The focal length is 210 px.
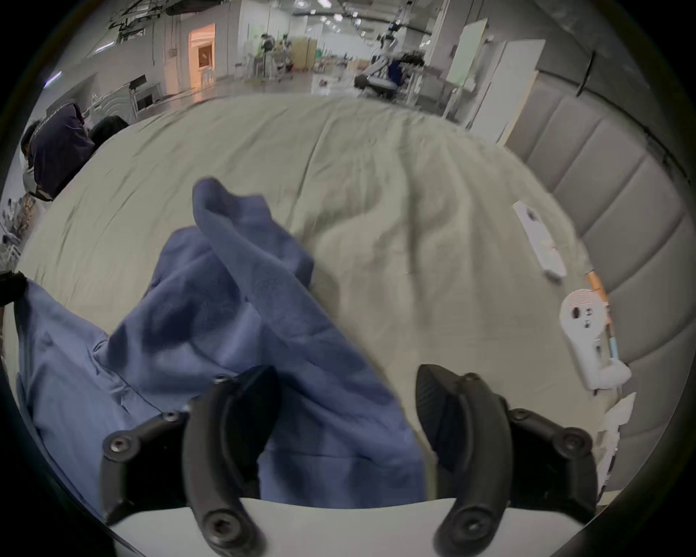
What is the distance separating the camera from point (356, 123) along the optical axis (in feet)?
1.052

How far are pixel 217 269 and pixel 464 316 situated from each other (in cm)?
18.5

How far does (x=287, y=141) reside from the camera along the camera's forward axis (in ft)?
0.754

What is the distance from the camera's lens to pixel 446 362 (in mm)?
123

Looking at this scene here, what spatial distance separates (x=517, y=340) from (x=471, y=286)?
0.072 meters

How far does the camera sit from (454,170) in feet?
0.957

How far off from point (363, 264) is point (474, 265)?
116mm

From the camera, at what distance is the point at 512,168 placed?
0.458 meters

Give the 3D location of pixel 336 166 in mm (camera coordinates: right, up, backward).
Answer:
(-13, 129, -213)

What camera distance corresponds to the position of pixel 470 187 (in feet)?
0.894

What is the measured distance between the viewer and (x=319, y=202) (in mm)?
174

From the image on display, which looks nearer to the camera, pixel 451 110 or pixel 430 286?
pixel 430 286

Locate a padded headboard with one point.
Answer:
(611, 196)

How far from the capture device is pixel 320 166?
0.681 ft

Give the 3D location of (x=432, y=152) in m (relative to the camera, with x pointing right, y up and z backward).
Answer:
(0.158, 0.237, -0.317)

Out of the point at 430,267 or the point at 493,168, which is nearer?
the point at 430,267

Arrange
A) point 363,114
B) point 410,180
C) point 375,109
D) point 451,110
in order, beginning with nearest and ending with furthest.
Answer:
point 410,180
point 363,114
point 375,109
point 451,110

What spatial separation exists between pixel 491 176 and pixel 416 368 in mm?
444
